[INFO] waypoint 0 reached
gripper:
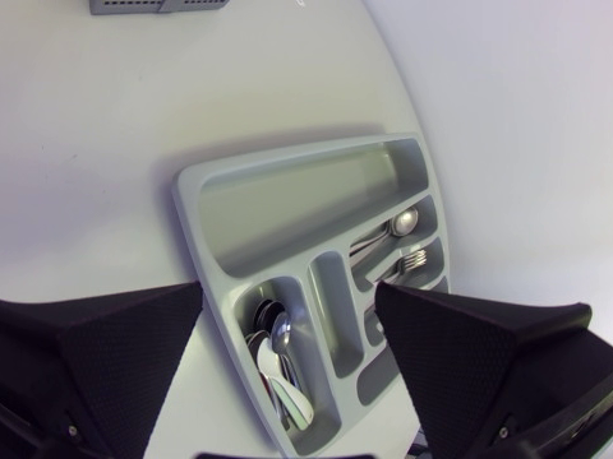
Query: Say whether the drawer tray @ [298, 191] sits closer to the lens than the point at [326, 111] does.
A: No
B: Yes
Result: B: Yes
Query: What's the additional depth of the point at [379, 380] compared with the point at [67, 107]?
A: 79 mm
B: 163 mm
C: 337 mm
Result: B: 163 mm
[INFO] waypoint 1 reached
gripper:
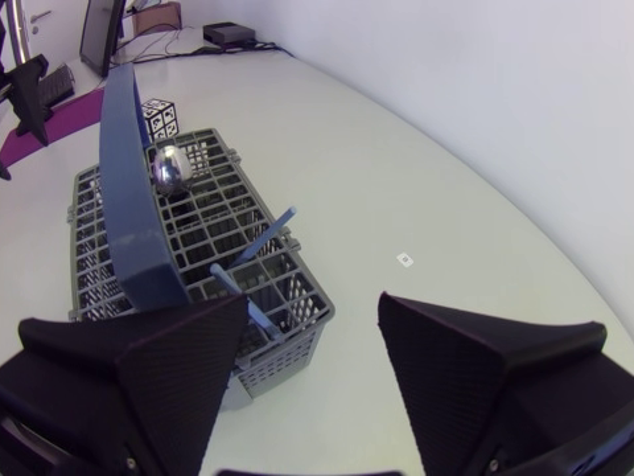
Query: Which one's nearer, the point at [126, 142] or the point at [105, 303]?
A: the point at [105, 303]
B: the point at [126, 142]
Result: B: the point at [126, 142]
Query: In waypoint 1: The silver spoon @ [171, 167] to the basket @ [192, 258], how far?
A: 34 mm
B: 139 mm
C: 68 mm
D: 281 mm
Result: C: 68 mm
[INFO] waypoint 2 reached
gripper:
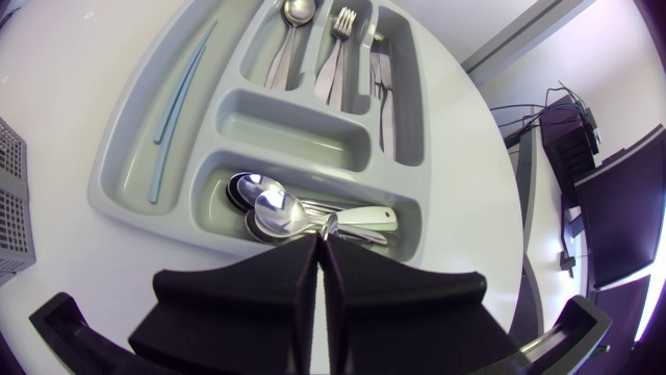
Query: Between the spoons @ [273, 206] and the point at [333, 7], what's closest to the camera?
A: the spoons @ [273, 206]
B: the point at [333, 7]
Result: A: the spoons @ [273, 206]
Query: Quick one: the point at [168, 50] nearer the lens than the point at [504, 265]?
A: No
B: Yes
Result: B: Yes
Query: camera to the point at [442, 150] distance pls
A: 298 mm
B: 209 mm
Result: A: 298 mm
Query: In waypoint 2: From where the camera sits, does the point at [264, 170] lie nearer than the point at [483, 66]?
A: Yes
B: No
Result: A: Yes
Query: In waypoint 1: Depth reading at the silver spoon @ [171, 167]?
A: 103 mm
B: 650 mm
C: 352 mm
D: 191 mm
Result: D: 191 mm
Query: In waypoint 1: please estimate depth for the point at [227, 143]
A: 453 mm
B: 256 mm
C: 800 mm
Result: A: 453 mm
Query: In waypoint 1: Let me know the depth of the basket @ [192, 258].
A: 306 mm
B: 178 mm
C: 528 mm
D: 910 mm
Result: B: 178 mm
